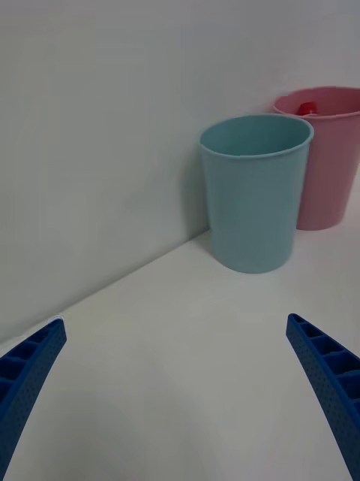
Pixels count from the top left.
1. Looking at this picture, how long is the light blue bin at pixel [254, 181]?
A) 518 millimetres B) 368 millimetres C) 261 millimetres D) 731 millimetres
C
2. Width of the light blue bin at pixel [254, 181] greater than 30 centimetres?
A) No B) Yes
A
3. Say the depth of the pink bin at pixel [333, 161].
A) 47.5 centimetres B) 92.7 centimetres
A
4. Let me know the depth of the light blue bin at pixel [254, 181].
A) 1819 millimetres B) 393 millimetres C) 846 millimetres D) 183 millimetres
B
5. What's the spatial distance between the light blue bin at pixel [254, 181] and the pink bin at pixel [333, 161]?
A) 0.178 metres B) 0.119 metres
A
